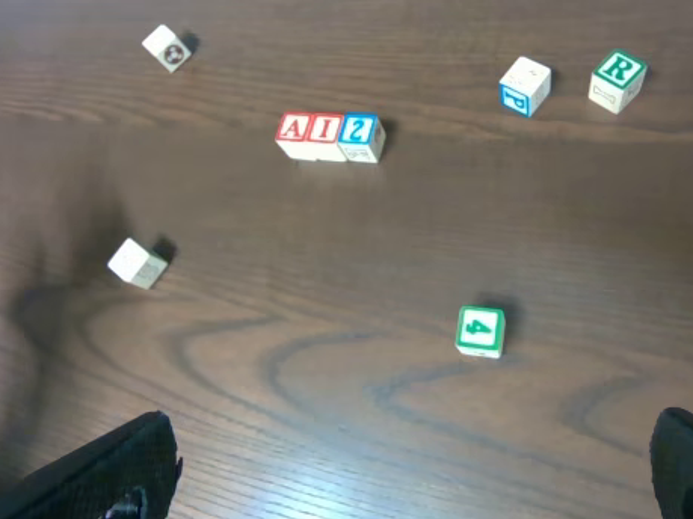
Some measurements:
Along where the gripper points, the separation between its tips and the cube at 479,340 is 21.4 centimetres.
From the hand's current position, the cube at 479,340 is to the right.
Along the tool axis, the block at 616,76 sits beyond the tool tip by 33.1 centimetres.
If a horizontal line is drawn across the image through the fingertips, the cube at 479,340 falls above it.
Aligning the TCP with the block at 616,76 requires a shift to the right.
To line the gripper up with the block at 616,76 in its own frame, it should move 15.9 centimetres to the right and 5.1 centimetres up.
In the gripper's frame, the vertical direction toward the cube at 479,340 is down.
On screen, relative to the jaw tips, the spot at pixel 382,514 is lower.
